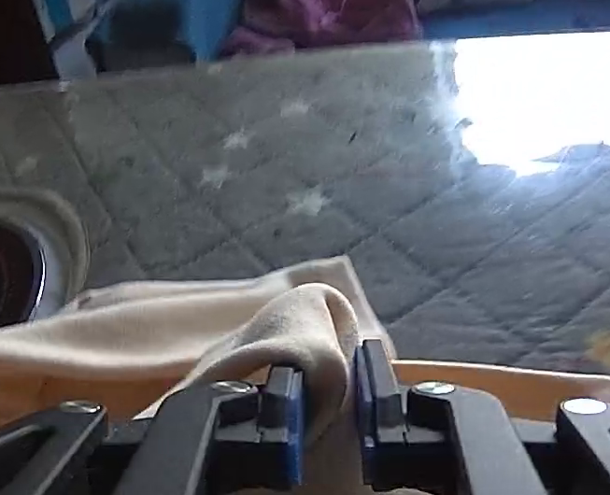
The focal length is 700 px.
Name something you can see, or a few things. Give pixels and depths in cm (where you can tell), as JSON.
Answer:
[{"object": "table", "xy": [609, 197], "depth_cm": 33.4}, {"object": "purple cloth", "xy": [329, 1], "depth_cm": 145.7}, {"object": "cream garment", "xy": [142, 356]}]

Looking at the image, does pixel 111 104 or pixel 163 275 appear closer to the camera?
pixel 163 275

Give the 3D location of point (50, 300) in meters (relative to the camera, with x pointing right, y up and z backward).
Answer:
(-0.140, -0.031, -0.366)

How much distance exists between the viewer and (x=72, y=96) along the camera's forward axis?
610 mm

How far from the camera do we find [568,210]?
13.18 inches

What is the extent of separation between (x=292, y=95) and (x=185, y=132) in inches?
3.31

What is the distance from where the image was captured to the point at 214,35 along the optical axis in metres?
1.396

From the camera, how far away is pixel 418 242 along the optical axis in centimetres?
34.0

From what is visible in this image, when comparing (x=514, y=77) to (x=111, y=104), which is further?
(x=111, y=104)

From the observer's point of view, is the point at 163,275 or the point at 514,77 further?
the point at 514,77

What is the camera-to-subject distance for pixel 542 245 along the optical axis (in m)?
0.319

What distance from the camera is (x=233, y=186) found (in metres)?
0.420

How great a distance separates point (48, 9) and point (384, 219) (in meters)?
3.117

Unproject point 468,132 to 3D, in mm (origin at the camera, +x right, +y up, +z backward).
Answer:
(101, 70, -415)

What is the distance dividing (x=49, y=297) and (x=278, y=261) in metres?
0.131

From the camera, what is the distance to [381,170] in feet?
1.315

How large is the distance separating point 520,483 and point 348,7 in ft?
4.718

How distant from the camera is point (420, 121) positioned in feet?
1.431
